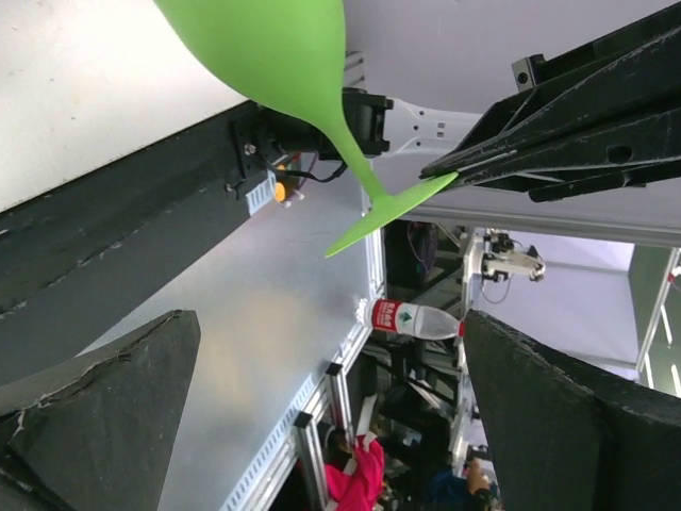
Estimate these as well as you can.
the surface at (x=346, y=419) camera distance	93 centimeters.
the surface at (x=674, y=100)/the surface at (x=615, y=347) closer to camera	The surface at (x=674, y=100).
the surface at (x=561, y=427) depth from viewpoint	8 centimeters.
the surface at (x=269, y=462) z-depth	72 centimeters.
foreground pick, the surface at (x=246, y=44) vs the surface at (x=351, y=162)	The surface at (x=246, y=44).
